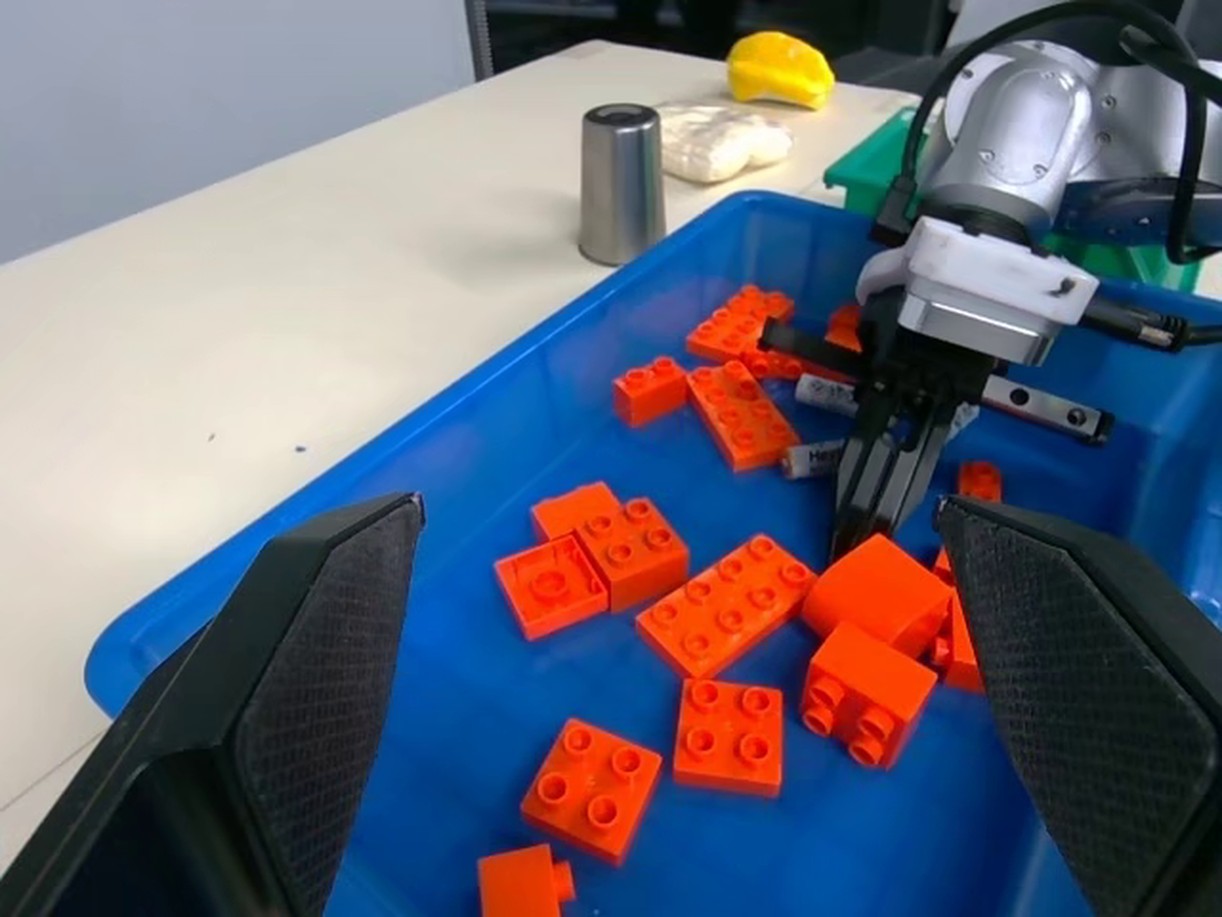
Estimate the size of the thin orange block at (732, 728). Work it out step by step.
Physical span ≈ 3.1 cm
Edge pixels: (725, 790), (738, 684)
Apparent span = √((738 − 725)² + (790 − 684)²) = 107 px
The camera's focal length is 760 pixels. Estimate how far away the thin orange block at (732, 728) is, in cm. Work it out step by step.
Depth = focal length × physical span ÷ apparent span = 760 × 3.1 ÷ 107 = 22.0 cm
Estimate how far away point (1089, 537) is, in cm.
7.8
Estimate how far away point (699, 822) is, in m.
0.208
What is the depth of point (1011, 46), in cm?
26.2
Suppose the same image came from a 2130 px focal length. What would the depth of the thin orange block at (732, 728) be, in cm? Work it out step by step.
Depth = focal length × physical span ÷ apparent span = 2130 × 3.1 ÷ 107 = 61.7 cm
